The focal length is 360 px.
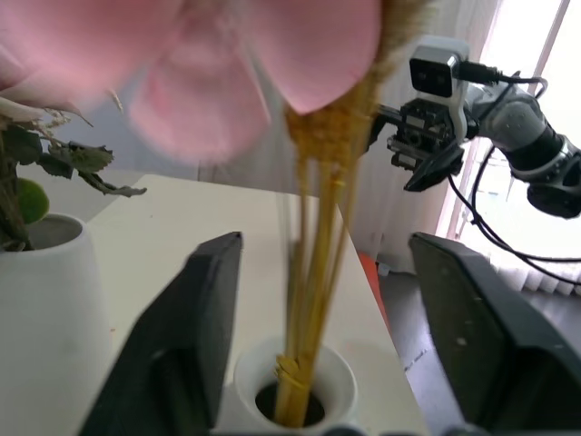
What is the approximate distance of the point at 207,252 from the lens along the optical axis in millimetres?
85

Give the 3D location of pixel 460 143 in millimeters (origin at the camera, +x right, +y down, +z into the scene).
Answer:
(151, -69, 315)

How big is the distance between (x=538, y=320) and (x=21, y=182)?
20.9 cm

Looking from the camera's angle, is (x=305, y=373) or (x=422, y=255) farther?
(x=305, y=373)

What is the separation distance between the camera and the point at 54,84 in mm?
115

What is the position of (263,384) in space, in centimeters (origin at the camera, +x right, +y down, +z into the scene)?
(-1.0, 6.4, 13.8)

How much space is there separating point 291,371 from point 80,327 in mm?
146

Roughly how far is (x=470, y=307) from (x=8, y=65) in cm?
13.7

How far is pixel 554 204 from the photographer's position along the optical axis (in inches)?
14.73

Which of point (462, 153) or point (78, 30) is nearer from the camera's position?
point (78, 30)

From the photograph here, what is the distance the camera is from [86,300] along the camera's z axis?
0.678 ft

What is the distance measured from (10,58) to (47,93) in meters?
0.015

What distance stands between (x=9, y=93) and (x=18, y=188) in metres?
0.080

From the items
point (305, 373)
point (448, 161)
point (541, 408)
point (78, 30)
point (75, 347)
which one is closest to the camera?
point (541, 408)

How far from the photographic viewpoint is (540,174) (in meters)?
0.367

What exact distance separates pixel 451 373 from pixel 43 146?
187 millimetres

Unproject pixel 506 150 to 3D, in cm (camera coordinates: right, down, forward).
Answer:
(23.1, -7.6, 37.9)

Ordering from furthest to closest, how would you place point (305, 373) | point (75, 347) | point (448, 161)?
1. point (448, 161)
2. point (75, 347)
3. point (305, 373)

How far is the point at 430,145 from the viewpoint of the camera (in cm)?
32.8

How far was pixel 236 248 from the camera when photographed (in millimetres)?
102

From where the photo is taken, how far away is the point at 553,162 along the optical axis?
0.357 meters

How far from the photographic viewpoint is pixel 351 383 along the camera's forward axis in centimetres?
13.2

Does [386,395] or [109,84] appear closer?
[109,84]
